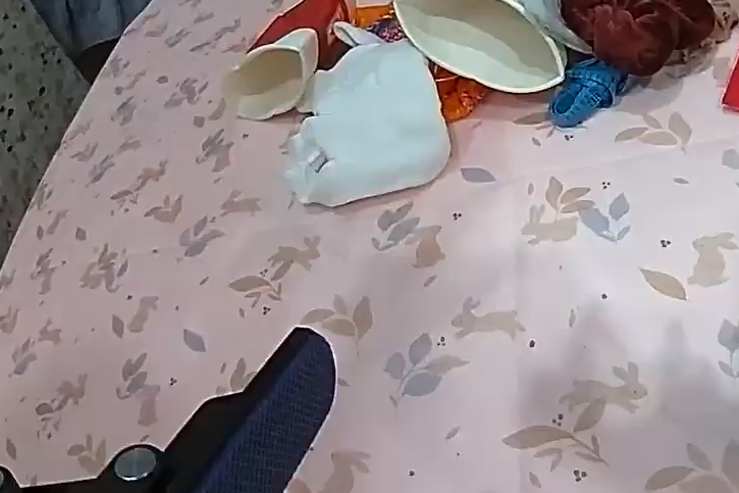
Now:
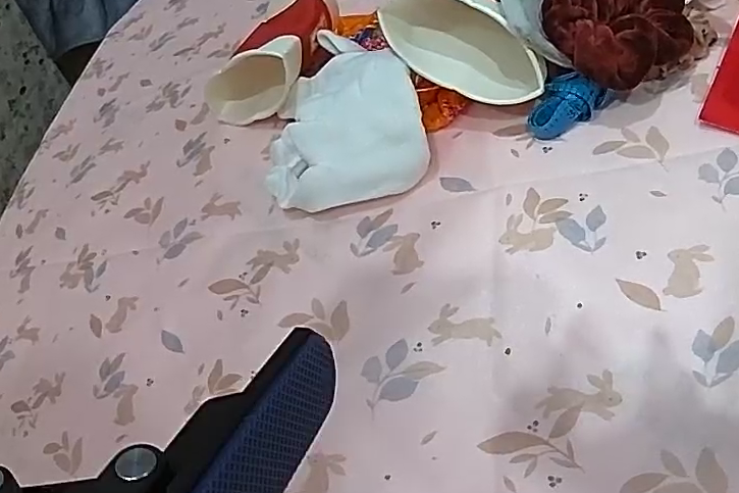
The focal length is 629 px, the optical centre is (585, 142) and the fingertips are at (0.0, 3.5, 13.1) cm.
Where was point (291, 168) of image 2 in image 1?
[310, 163]
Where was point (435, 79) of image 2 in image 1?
[454, 68]
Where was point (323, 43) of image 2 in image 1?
[340, 35]
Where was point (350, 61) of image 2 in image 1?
[367, 53]
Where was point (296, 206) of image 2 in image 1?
[315, 201]
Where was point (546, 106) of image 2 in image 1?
[567, 94]
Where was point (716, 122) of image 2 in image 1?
out of view
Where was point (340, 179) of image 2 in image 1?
[360, 173]
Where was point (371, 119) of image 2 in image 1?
[390, 112]
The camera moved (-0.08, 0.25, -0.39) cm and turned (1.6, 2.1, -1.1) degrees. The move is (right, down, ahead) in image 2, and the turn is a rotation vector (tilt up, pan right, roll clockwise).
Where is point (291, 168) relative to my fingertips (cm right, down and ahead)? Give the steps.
Match in image 1: (310, 163)
Lens distortion: too large to triangulate
Depth ≈ 28.9 cm
Right of the camera ≈ -14.7 cm
Down from the camera ≈ 1.3 cm
From the fingertips = (right, down, depth) − fingertips = (-14.7, 1.3, 28.9) − (0.0, 3.5, 13.1) = (-14.7, -2.2, 15.8) cm
If I closed now, would that point be between the fingertips? no
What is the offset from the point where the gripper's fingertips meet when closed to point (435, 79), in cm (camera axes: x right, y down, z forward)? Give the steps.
Match in image 1: (454, 68)
Lens distortion: small
Without the rotation = (454, 68) rotated by (-1.6, -2.1, 1.1) degrees = (431, 82)
Disparity in x = 431 − 435 = -4 px, too small to triangulate
Depth ≈ 29.6 cm
Right of the camera = (x − centre x) × depth ÷ focal length = (435 − 585) × 29.6 ÷ 629 = -7.1 cm
Down from the camera = (y − centre y) × depth ÷ focal length = (79 − 142) × 29.6 ÷ 629 = -3.0 cm
From the fingertips = (right, down, depth) − fingertips = (-7.1, -3.0, 29.6) − (0.0, 3.5, 13.1) = (-7.1, -6.5, 16.5) cm
If I closed now, would that point be between the fingertips? no
